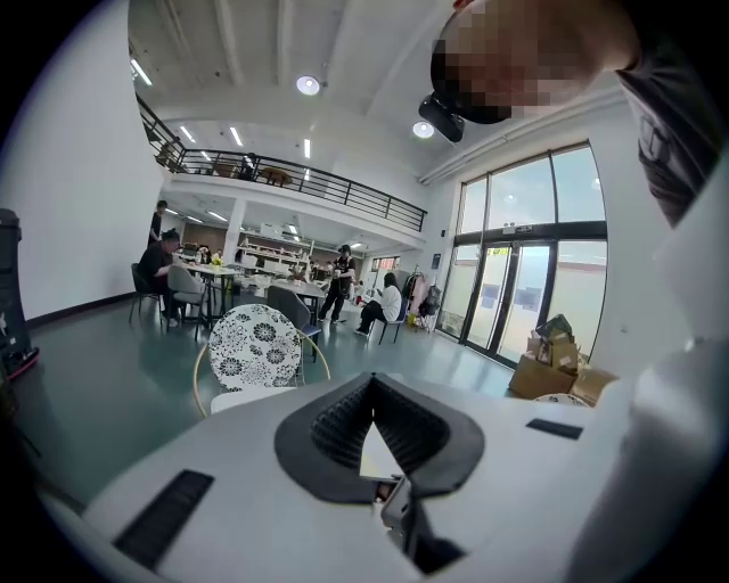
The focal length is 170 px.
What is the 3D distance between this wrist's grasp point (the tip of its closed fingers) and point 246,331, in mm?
742

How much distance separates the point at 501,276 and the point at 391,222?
10.320ft

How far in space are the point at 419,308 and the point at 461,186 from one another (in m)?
3.738

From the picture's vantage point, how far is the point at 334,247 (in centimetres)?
705.4

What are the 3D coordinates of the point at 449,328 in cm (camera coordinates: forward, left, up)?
(407.8, -209.6, -99.2)

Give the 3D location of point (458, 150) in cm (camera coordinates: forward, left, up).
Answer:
(355.7, -246.8, 377.1)

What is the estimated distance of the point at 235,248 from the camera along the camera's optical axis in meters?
3.430

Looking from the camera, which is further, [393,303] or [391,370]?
[393,303]

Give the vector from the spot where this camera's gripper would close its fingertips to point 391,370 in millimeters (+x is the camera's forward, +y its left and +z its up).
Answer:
(1893, -291, -954)

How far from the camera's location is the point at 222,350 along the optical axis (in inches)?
20.89

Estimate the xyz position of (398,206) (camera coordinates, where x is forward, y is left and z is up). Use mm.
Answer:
(4838, -932, 2517)

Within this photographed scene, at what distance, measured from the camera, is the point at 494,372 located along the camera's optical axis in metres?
2.269

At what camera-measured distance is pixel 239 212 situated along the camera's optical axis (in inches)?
129.91

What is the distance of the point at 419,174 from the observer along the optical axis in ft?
16.027

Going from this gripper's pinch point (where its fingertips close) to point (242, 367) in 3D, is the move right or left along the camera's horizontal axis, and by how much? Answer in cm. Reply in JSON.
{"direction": "left", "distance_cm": 52.6}

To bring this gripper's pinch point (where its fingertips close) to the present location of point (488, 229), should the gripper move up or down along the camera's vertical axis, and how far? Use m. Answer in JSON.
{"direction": "up", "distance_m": 1.459}

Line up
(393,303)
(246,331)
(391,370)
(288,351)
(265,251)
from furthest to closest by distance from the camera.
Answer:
(265,251), (393,303), (391,370), (288,351), (246,331)

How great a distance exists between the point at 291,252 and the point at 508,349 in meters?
5.391

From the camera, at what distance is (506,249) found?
2.979 metres

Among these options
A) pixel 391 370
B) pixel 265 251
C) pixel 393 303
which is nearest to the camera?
pixel 391 370

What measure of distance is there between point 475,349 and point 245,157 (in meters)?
7.375

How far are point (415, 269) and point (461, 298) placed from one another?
1.634 metres

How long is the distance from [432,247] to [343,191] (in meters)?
2.969

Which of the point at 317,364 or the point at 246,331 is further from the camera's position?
the point at 317,364

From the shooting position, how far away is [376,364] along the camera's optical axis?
6.815ft

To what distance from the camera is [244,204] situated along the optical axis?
3.312 m
